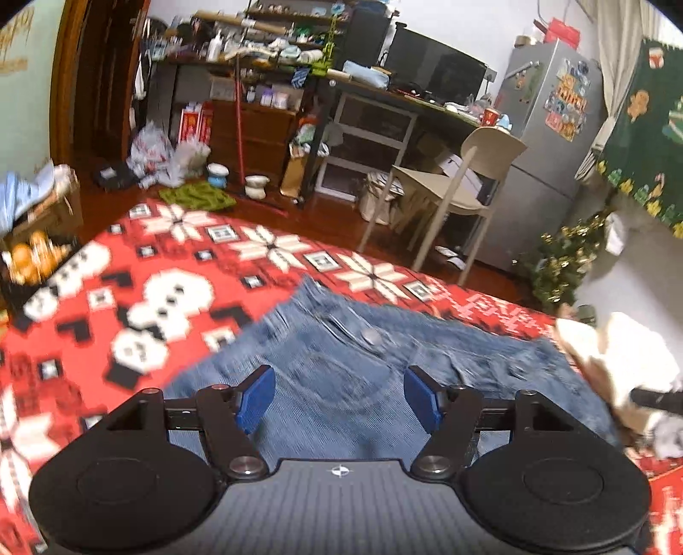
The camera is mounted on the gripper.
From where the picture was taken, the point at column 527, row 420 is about 0.07 m away.
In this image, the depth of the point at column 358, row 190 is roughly 1.83 m.
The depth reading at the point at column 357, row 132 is 1.63 m.
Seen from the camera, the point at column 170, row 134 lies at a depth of 1.72 m.
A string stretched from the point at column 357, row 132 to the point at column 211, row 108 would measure 0.85 m.
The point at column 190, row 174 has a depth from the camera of 1.54 m.
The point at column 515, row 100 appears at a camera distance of 1.30 m.
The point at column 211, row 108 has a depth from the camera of 1.45 m.
